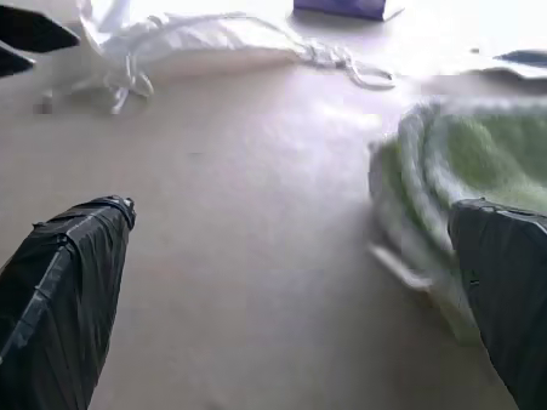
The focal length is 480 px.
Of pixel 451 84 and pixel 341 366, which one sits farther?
pixel 451 84

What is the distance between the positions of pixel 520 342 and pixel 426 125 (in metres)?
0.165

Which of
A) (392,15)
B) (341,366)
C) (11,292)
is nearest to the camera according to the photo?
(11,292)

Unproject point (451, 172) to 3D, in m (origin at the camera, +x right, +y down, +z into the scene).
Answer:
(0.080, -0.015, 0.221)

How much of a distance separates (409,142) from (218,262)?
0.103m

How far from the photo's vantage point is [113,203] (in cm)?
9.5

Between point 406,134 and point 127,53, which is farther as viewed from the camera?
point 127,53

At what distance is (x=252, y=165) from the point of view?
0.898 ft

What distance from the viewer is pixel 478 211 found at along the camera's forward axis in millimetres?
94

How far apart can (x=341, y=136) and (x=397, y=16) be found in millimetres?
324

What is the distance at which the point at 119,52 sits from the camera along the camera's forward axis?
1.246 feet

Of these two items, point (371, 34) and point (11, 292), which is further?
point (371, 34)

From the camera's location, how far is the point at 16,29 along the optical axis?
0.309 metres

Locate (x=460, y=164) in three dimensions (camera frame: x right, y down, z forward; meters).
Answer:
(0.085, -0.019, 0.223)

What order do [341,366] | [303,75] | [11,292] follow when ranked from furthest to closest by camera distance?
1. [303,75]
2. [341,366]
3. [11,292]

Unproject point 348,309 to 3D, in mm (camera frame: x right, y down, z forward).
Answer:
(28, 40, 188)

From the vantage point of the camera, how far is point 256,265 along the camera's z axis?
0.208m

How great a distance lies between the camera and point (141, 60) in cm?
38.1

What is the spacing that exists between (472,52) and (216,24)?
236 mm

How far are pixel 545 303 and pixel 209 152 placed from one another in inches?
9.10

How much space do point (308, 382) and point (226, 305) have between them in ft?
0.147

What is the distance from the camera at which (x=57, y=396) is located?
64mm

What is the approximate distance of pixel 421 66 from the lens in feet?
1.344
